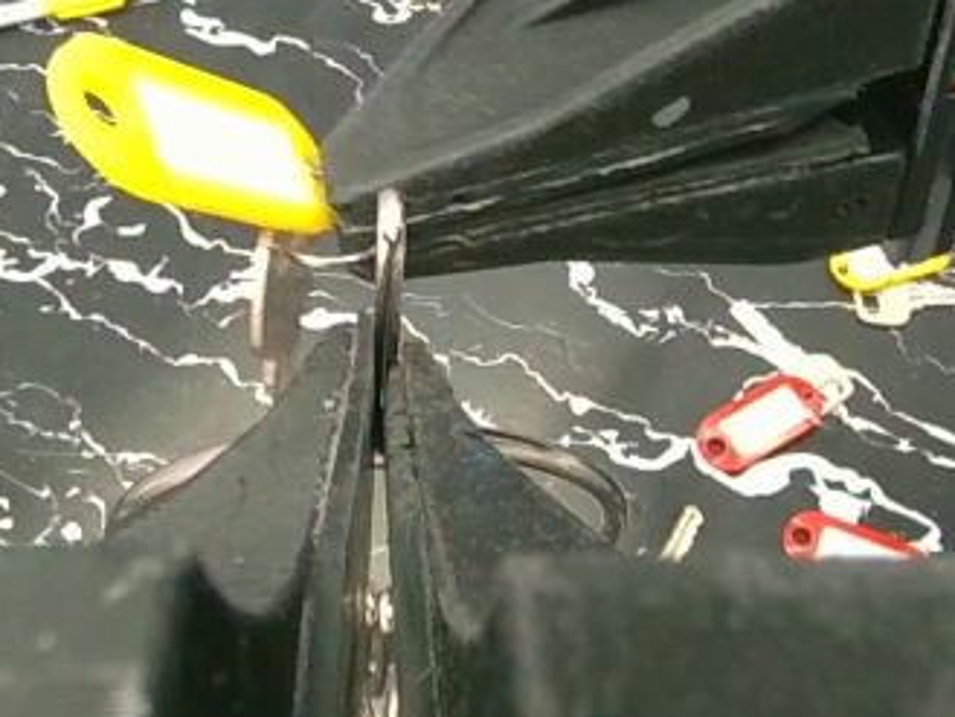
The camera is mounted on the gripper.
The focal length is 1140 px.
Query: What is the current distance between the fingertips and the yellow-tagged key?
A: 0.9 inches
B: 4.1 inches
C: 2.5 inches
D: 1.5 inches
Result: D
